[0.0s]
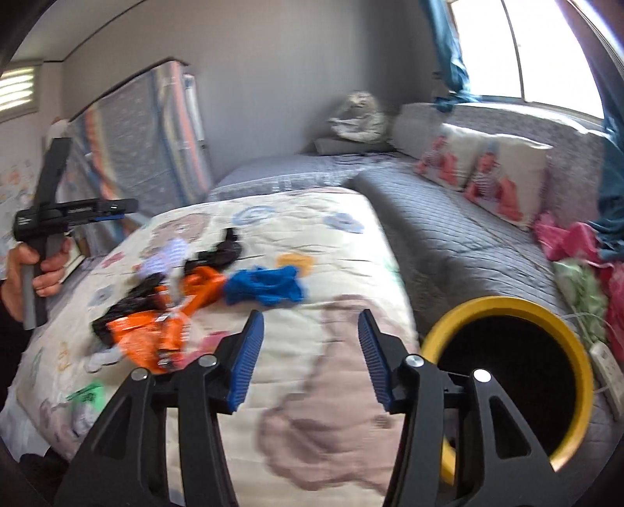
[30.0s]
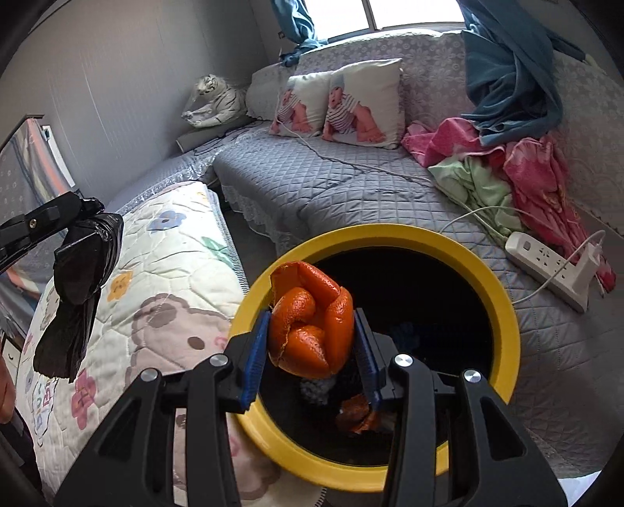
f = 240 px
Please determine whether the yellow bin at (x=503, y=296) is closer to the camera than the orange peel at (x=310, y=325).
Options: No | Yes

No

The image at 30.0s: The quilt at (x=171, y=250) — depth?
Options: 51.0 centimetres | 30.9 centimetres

30.9 centimetres

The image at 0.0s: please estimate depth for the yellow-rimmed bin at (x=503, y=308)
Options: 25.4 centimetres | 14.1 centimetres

25.4 centimetres

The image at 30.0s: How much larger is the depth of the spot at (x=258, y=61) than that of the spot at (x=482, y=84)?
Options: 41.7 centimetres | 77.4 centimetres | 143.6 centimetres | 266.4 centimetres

143.6 centimetres

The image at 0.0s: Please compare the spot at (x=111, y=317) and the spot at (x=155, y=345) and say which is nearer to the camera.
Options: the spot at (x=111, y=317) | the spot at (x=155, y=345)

the spot at (x=155, y=345)

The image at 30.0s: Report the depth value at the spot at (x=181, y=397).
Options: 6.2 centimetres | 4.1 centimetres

6.2 centimetres

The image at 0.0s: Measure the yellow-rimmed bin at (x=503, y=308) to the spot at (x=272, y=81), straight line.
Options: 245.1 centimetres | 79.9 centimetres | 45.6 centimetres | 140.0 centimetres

245.1 centimetres

